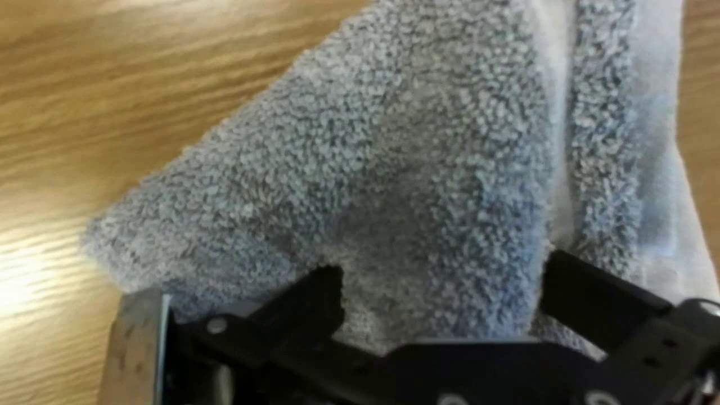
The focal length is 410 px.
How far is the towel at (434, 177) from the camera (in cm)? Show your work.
Real span ~ 17.0 cm
Endpoints: (146, 177), (686, 177)
Span in pixels = 686 - 146 = 540 px
Depth = focal length * real span / span in pixels = 410 * 17.0 / 540 = 12.9 cm
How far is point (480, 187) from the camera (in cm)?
11.8
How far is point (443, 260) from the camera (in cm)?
12.6
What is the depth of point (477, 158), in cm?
11.7
